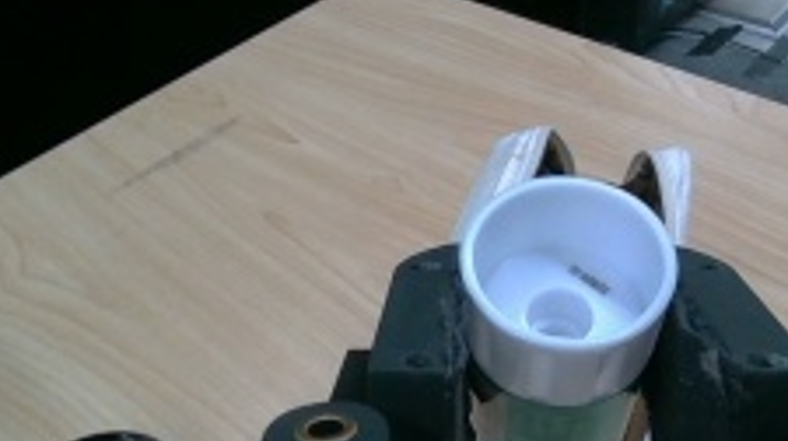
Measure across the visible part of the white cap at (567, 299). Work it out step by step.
True size: about 2.9 cm
Edge pixels: (567, 180), (567, 404)
Apparent size = 404 - 180 = 224 px
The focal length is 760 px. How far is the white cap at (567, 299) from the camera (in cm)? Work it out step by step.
Distance from the camera = focal length * true size / apparent size = 760 * 2.9 / 224 = 9.8 cm
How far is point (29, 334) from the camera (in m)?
0.365
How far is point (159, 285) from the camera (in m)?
0.383
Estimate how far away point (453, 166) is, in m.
0.434
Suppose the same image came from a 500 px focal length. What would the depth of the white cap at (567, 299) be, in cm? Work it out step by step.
Distance from the camera = focal length * true size / apparent size = 500 * 2.9 / 224 = 6.5 cm
